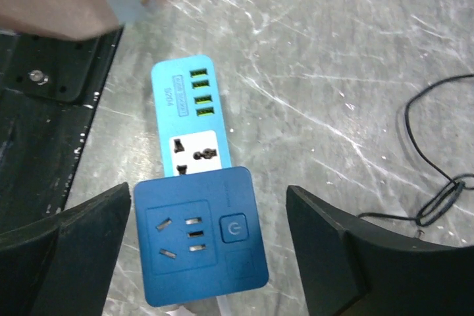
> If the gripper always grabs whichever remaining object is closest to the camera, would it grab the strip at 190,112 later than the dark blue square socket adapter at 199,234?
Yes.
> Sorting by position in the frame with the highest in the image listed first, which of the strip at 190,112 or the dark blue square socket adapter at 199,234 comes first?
The strip.
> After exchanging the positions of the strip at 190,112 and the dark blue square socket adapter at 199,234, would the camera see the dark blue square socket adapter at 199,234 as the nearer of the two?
No.
